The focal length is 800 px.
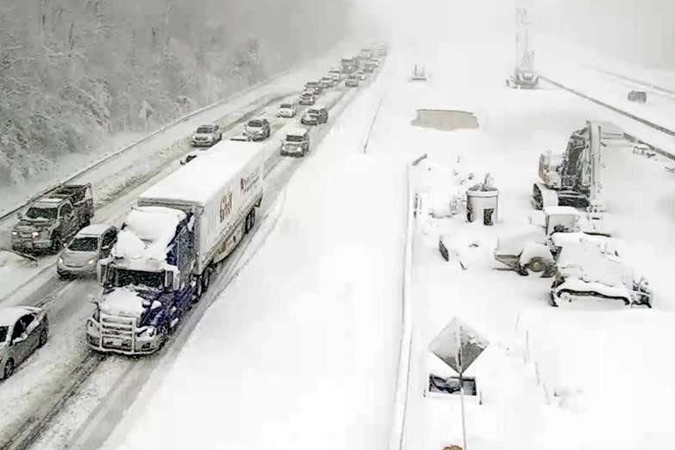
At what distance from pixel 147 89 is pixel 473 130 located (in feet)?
83.4

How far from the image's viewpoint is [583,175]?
124ft

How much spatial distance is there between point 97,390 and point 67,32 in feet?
158

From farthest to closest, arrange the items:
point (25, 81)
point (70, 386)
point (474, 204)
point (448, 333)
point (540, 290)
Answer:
1. point (25, 81)
2. point (474, 204)
3. point (540, 290)
4. point (70, 386)
5. point (448, 333)

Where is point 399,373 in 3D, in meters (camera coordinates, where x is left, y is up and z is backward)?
(-1.50, -3.60, -19.40)

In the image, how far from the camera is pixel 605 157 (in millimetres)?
46340

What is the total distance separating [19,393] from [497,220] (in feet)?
77.7

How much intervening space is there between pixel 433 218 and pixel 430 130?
21166 millimetres

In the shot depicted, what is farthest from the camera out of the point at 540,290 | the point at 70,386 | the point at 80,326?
the point at 540,290

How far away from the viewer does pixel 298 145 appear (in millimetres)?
46126

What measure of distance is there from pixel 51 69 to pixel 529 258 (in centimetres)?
3431

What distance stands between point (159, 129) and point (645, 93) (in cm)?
4551

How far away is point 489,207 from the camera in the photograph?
119 feet

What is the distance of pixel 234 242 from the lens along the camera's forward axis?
29143 mm

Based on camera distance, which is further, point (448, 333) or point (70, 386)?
point (70, 386)

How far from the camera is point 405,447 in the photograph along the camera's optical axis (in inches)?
687

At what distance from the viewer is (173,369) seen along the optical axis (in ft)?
66.8

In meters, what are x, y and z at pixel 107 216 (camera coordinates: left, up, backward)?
(9.86, 0.37, -33.94)

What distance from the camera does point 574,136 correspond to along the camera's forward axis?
1537 inches

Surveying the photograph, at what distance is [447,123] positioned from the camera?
198 ft

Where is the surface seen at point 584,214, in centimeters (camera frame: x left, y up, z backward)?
(-1144, 48, -3725)

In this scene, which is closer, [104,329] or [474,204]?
[104,329]

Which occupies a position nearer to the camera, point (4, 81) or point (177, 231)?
point (177, 231)
